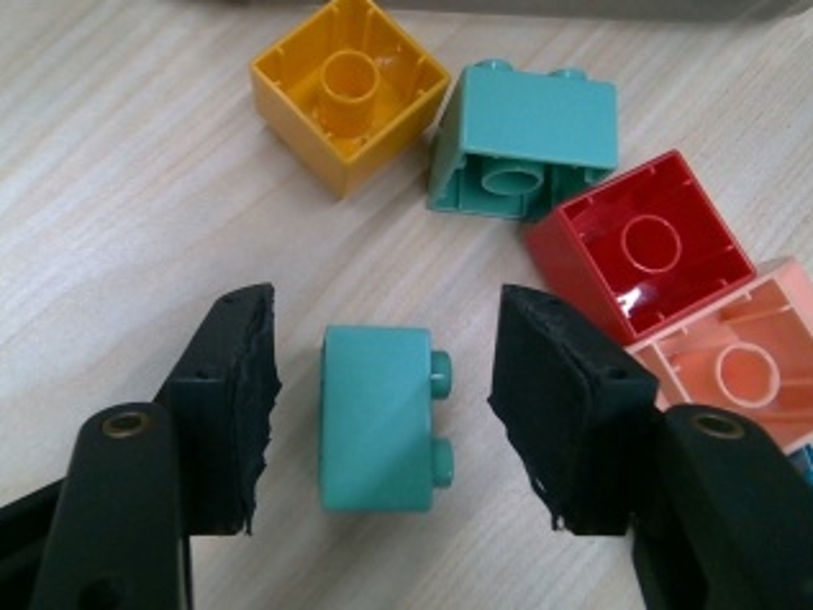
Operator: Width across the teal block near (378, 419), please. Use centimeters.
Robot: approximately 2.2 cm
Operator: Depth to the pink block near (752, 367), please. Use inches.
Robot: approximately 4.5 in
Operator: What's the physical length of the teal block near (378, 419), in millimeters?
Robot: approximately 36 mm
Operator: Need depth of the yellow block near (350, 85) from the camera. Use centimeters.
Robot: approximately 12.8 cm
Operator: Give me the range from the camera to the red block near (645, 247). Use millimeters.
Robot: approximately 121 mm
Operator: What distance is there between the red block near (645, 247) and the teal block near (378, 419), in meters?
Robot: approximately 0.070 m
